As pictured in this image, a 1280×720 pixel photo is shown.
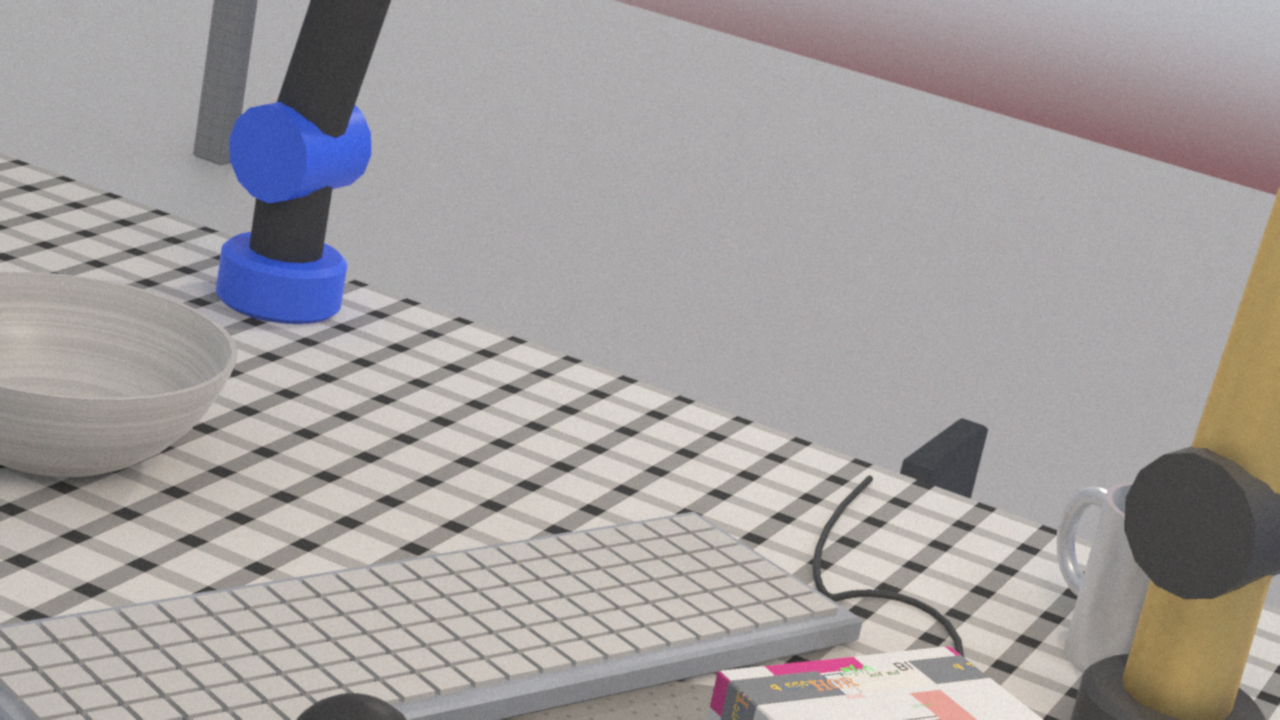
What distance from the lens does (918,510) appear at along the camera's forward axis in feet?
4.75

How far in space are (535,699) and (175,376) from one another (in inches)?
12.94

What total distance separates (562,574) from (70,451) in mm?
246

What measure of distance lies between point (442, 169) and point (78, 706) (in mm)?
3479

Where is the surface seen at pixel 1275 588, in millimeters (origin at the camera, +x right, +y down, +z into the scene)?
(841, 303, 3366)

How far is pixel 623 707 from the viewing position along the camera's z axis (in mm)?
1151

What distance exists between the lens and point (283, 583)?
1.17 m

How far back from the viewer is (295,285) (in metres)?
1.53

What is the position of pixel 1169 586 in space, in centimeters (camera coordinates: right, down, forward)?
(23.9, 10.2, 115.0)

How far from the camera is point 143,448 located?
49.43 inches

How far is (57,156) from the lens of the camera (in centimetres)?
412.4

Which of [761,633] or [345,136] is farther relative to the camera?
[345,136]

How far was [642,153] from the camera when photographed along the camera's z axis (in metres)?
4.83

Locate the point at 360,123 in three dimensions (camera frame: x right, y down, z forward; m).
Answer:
(-0.170, -0.143, 1.542)

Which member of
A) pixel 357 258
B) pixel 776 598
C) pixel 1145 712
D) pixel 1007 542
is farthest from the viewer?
pixel 357 258

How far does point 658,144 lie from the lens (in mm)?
4911

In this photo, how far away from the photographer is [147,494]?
127.4 centimetres

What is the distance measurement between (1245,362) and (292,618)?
43.8cm

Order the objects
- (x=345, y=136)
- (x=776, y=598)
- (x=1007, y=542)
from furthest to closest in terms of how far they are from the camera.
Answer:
(x=345, y=136) > (x=1007, y=542) > (x=776, y=598)

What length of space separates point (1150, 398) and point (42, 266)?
2.73 metres

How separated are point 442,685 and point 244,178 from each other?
512mm

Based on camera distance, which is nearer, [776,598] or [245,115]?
[776,598]
